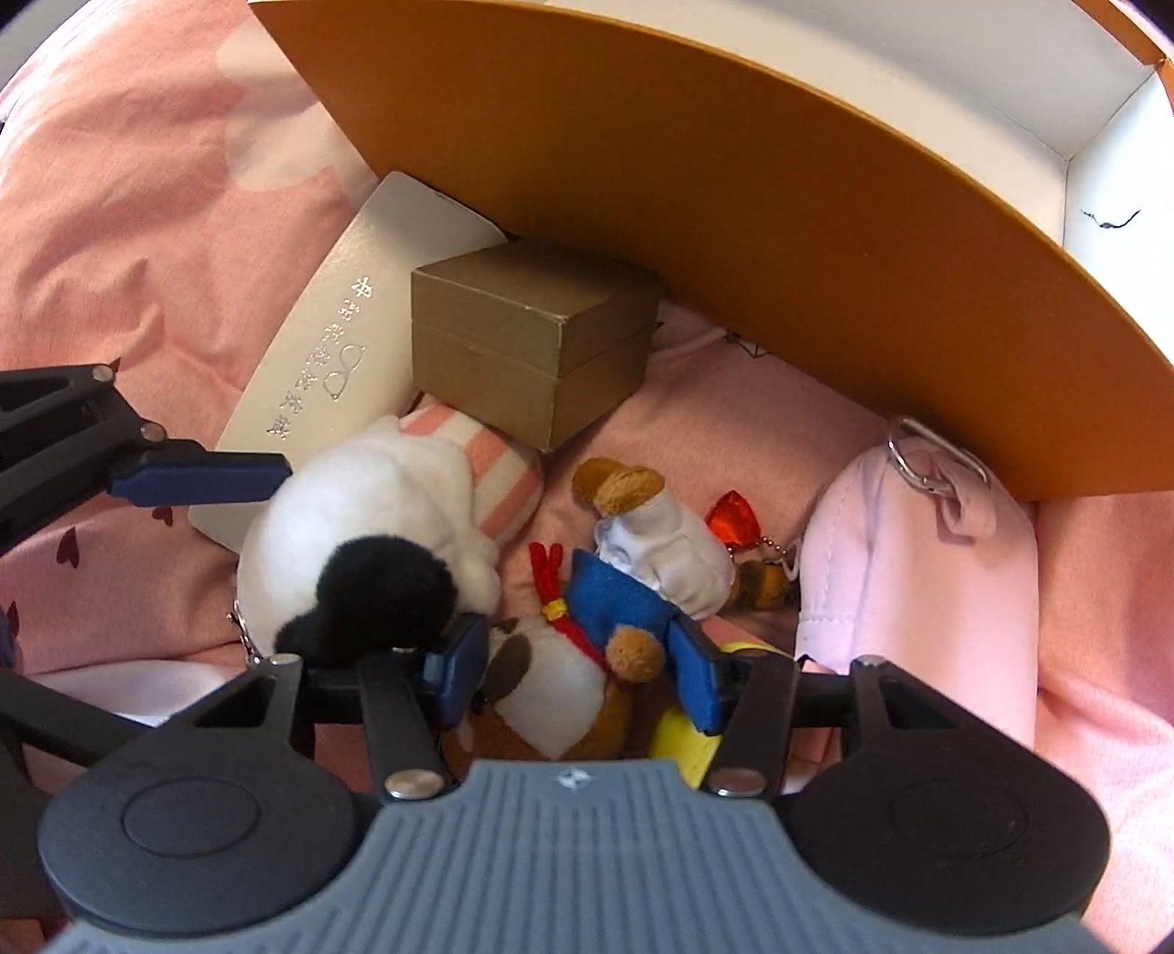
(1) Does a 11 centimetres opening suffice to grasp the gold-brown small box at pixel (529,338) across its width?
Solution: Yes.
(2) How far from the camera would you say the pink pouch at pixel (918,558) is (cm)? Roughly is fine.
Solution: 13 centimetres.
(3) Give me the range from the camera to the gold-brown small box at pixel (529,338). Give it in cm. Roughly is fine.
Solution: 14 centimetres.
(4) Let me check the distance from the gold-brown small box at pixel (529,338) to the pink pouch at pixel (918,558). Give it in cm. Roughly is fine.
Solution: 12 centimetres.
